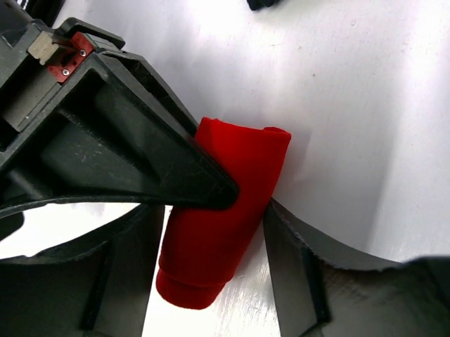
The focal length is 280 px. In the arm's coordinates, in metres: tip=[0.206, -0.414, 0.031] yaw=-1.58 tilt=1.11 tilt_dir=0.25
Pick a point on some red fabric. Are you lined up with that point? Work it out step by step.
Red fabric: at (205, 243)
Going straight down, the gripper lands at: (213, 202)
Error right in the picture ≈ 0.006 m (measured parallel to the ground, though from here the point appears left of the landing spot)
Error up in the picture ≈ -0.020 m
Picture right, in the arm's axes = (cos(yaw), sin(yaw)) = (cos(-1.58), sin(-1.58)) = (-0.009, -1.000)
Picture up, in the arm's axes = (-sin(yaw), cos(yaw)) = (1.000, -0.009)
Move = error right × picture right + error up × picture up = 0.006 × (-0.009, -1.000) + (-0.020) × (1.000, -0.009) = (-0.020, -0.006) m
New position = tip + move = (0.206, -0.414) + (-0.020, -0.006) = (0.186, -0.420) m
Distance to move = √((-0.020)² + (-0.006)²) = 0.021 m
Lined up (within 0.02 m)? 0.021 ≥ 0.02, so no
